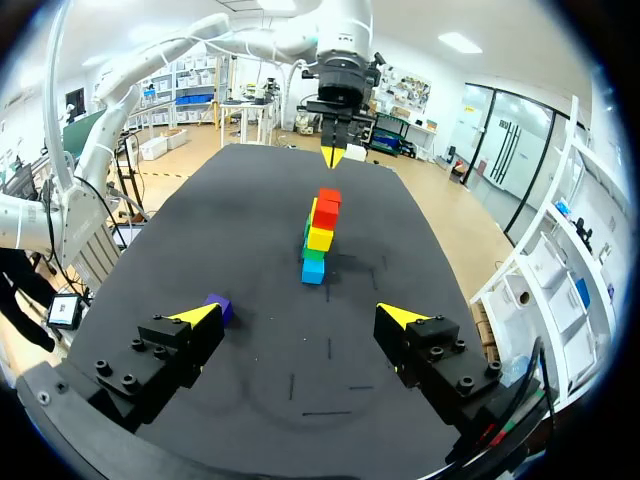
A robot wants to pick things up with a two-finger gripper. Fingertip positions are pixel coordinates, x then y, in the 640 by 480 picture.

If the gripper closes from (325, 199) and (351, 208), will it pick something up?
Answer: No

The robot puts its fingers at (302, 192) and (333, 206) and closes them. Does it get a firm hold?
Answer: No

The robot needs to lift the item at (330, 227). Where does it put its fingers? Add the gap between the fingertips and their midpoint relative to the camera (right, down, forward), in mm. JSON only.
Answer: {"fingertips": [[306, 214], [342, 223]], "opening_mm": 54, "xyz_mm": [26, -20, 307]}

